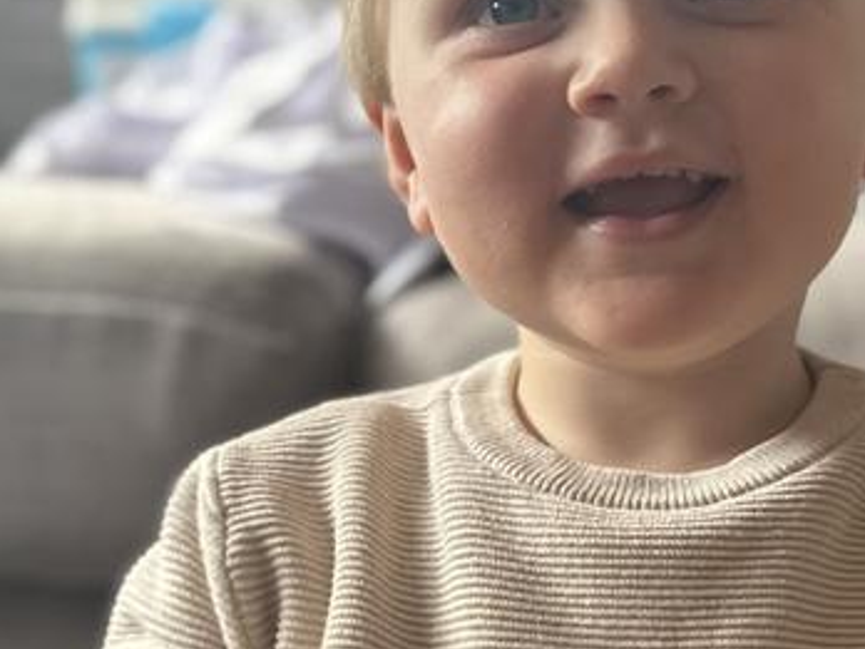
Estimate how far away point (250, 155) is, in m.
1.421
